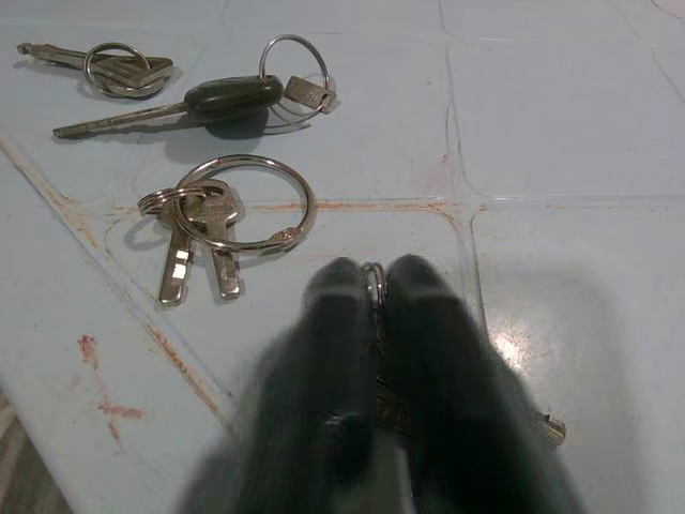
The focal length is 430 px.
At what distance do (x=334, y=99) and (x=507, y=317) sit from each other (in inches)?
4.20

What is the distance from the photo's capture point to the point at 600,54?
0.721 ft

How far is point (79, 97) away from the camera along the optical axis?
161 millimetres

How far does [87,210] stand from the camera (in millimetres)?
129

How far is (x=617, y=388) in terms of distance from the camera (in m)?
0.108

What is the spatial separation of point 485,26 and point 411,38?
4.7 centimetres

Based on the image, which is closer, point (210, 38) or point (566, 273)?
point (566, 273)

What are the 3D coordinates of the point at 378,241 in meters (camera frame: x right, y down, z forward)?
(0.011, -0.004, 0.131)

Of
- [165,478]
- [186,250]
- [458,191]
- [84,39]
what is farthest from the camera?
[84,39]

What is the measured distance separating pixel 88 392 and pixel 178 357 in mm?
20

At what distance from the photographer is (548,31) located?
9.09 inches

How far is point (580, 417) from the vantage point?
0.337 ft

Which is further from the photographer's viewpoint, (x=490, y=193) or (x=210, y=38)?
(x=210, y=38)

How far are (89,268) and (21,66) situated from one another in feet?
0.353

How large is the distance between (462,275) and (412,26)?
15.4 centimetres

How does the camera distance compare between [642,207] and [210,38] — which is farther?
[210,38]

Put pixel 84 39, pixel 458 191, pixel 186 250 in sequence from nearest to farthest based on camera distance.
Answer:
pixel 186 250 → pixel 458 191 → pixel 84 39

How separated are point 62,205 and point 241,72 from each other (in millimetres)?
89

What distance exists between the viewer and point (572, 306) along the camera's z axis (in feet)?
0.399

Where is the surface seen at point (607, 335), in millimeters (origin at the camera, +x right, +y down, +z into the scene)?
(71, 22, 117)

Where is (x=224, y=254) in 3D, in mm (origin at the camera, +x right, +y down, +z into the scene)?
(-33, 0, 122)

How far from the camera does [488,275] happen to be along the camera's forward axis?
0.126m

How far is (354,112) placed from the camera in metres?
0.169
